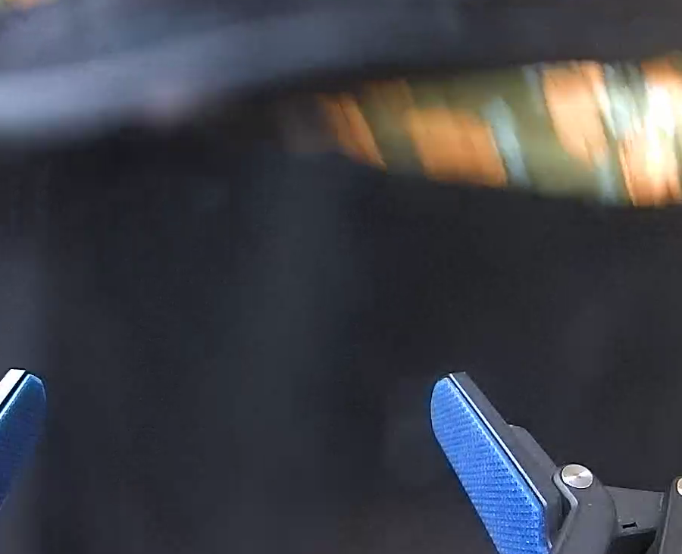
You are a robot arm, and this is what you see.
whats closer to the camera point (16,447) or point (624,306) Point (16,447)
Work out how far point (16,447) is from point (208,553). 0.067 m
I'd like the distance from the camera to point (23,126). 0.181 m
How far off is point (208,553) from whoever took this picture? 0.119 m
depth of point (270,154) 0.173 m
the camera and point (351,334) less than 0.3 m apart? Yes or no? Yes
